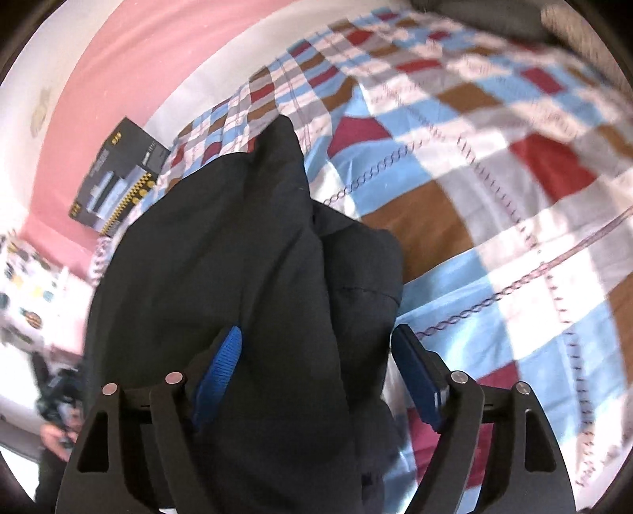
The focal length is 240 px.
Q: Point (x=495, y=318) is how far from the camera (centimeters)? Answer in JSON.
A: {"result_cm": 11.2}
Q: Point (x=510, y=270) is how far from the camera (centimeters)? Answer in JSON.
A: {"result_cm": 11.7}
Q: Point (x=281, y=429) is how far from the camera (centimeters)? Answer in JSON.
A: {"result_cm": 9.3}
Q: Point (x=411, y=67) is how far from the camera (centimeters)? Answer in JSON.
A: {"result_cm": 26.9}
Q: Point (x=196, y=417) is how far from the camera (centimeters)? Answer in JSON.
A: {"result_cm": 5.7}
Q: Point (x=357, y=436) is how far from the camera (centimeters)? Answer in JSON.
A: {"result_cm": 9.4}
